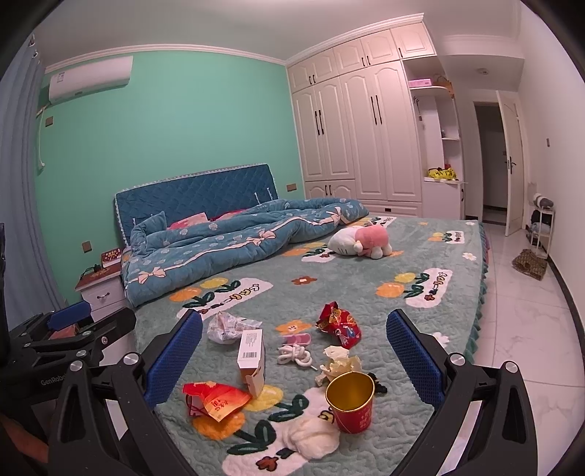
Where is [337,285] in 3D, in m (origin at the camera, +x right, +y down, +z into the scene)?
(0.149, 0.122, 0.724)

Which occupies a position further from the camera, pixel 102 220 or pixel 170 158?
pixel 170 158

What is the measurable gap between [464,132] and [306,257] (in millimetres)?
3509

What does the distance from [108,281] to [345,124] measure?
284.4cm

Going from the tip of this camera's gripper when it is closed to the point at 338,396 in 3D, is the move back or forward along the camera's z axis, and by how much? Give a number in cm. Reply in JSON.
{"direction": "forward", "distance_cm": 14.2}

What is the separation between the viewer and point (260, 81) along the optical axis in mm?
2360

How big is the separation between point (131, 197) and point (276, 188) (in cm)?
175.2

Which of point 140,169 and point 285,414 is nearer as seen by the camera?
point 285,414

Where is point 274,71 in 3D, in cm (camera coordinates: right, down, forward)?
(-23.8, -248.8, 245.1)

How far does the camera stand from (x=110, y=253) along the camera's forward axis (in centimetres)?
156.3

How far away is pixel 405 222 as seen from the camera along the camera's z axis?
53.21 inches

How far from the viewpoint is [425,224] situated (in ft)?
4.033

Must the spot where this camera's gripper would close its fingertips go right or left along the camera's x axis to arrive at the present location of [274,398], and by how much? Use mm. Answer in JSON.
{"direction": "left", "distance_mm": 33}

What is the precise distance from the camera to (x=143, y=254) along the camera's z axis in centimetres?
112.0

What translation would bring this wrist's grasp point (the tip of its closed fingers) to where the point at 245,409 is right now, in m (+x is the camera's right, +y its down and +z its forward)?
(-0.083, 0.246, 0.187)

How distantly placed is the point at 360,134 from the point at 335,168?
56.2 cm

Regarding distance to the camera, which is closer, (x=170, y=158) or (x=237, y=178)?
(x=170, y=158)

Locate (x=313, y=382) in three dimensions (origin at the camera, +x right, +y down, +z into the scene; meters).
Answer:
(0.040, 0.249, 0.367)

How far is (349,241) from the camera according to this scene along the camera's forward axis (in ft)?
3.050

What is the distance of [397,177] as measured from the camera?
2127 mm

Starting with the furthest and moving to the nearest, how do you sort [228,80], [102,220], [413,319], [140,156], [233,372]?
[228,80] → [140,156] → [102,220] → [413,319] → [233,372]

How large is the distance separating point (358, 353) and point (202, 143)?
2.367m

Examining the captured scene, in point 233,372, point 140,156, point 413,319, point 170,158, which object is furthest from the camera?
point 170,158

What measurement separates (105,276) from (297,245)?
144.4 cm

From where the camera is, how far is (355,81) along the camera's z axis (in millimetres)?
1992

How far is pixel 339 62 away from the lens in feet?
6.588

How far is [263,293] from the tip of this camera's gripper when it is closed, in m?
0.640
